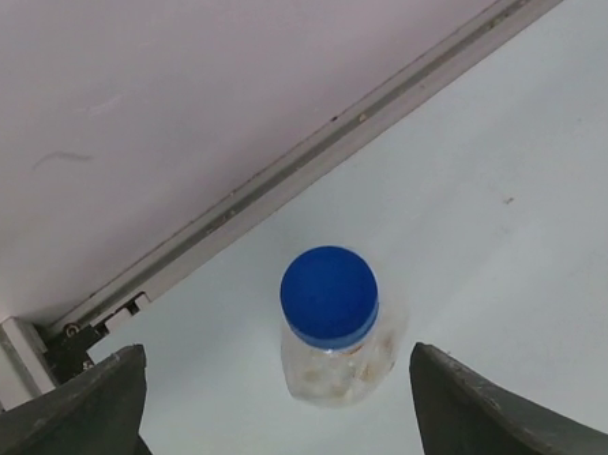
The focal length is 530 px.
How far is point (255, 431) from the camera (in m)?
0.381
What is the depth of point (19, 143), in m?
0.286
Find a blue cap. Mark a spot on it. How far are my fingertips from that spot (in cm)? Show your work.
Where the fingertips would meet: at (277, 359), depth ≈ 14.9 cm
Blue cap: at (329, 297), depth ≈ 16.0 cm
Ahead = object depth - fingertip depth = 16.0 - 14.9 = 1.1 cm
Right of the fingertips ≈ 1.5 cm
Down from the fingertips ≈ -1.7 cm
Total distance = sqrt(ahead^2 + right^2 + down^2) = sqrt(1.1^2 + 1.5^2 + (-1.7)^2) = 2.5 cm
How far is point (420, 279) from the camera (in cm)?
39.5
